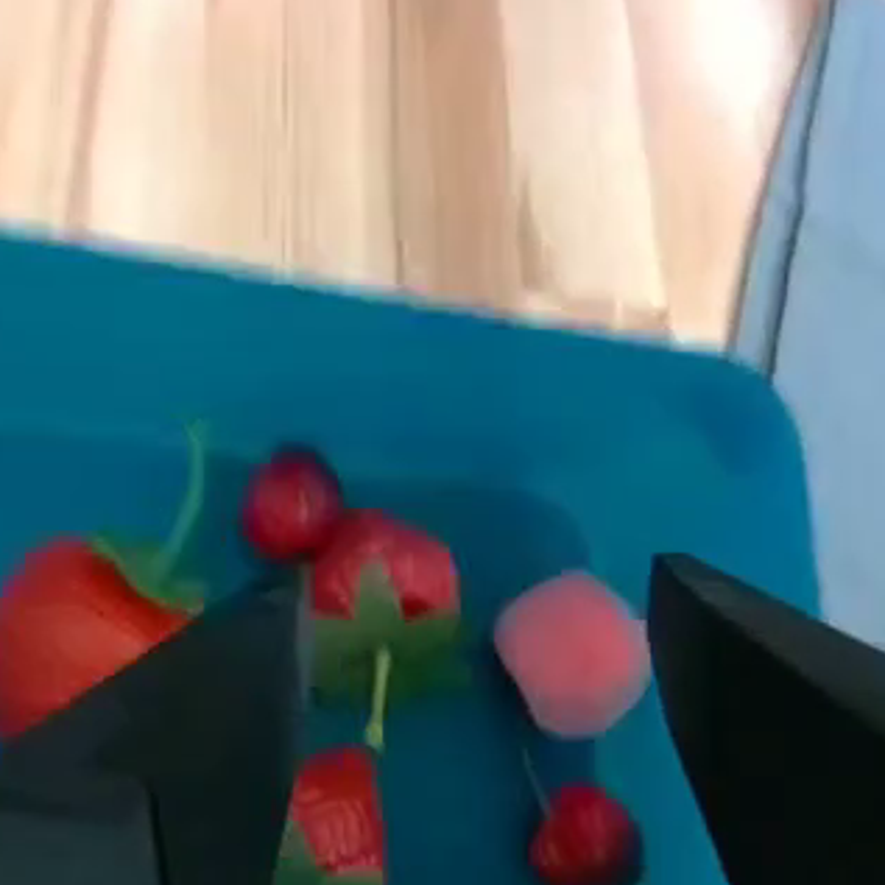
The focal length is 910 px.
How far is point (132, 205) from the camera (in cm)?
21.9
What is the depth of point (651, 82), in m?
0.283
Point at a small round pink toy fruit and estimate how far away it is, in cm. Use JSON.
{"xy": [570, 643], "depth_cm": 18.3}
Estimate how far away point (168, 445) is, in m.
0.199
